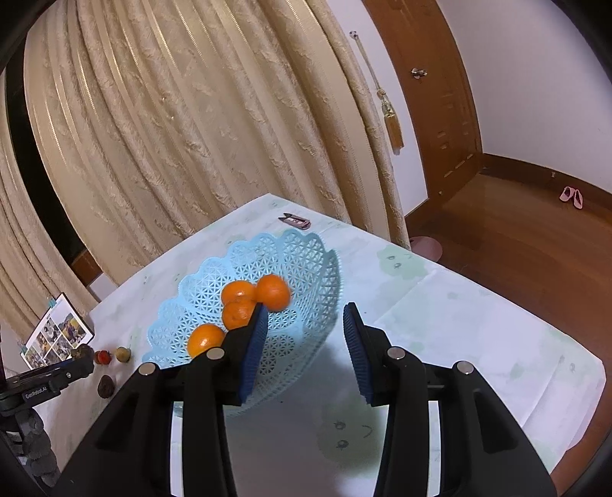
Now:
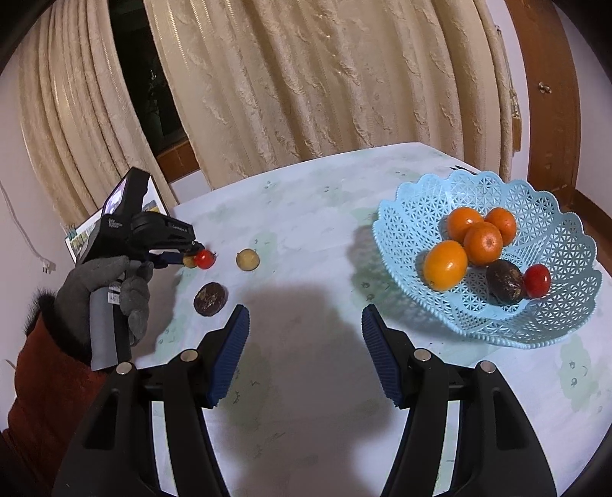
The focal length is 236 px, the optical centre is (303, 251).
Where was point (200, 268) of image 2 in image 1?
[103, 364]
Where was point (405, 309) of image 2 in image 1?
hidden
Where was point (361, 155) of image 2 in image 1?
[212, 228]
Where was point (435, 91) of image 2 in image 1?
[288, 129]
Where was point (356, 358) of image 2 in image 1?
hidden
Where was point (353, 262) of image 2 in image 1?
hidden
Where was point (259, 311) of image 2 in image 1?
hidden
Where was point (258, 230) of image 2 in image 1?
[133, 327]
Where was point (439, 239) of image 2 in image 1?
hidden
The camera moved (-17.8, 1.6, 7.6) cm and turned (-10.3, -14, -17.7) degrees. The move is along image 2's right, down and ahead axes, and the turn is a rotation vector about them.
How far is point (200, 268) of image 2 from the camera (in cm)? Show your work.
Match in image 1: (103, 364)
Lens distortion: too large to triangulate
Depth by eye: about 30.3 cm
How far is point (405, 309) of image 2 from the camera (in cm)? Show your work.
Match in image 1: hidden, so can't triangulate
Depth by eye: about 17.3 cm
